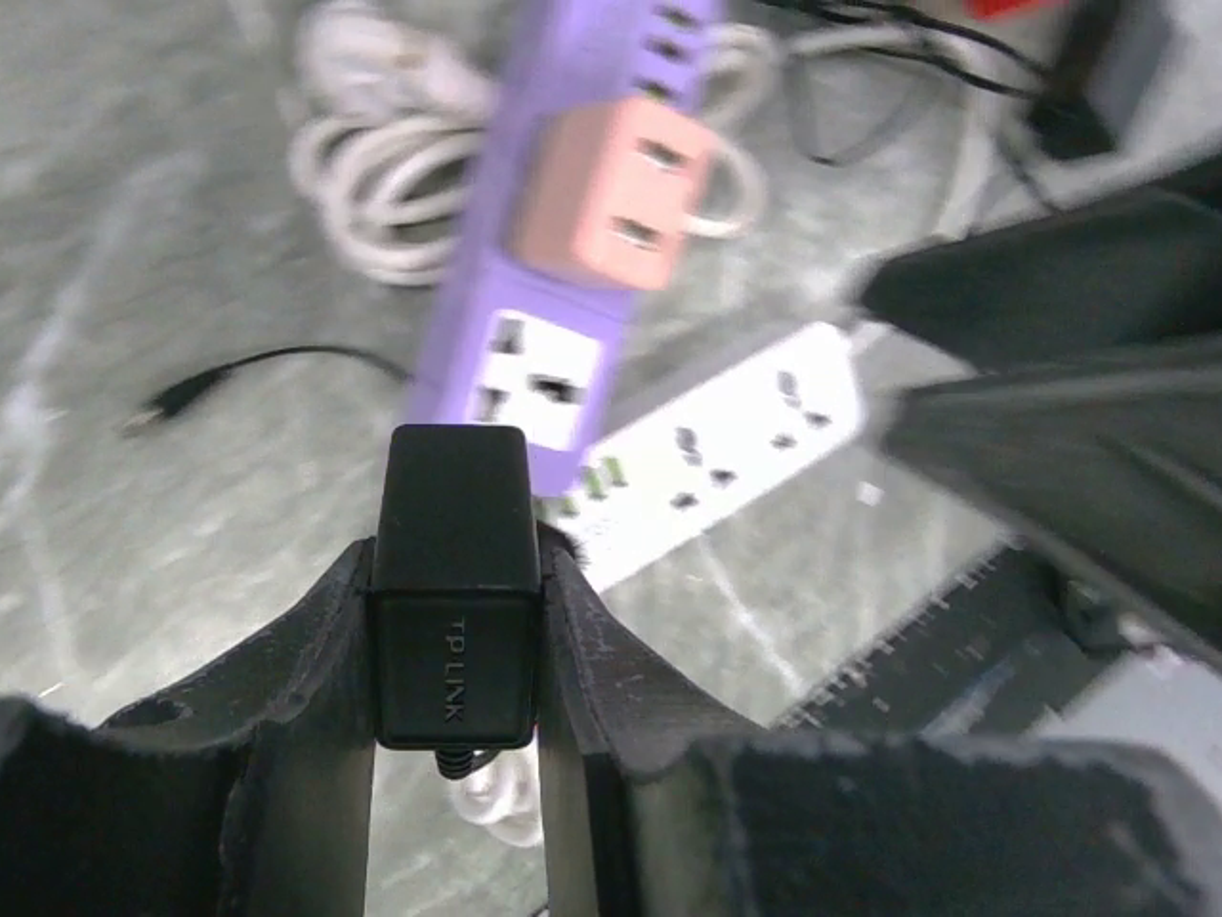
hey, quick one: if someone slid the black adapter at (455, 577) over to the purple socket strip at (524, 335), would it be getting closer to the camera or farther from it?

farther

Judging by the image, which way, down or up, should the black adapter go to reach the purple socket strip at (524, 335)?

up

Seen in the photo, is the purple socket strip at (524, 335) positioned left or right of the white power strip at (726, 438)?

left

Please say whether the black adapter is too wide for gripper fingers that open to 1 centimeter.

yes

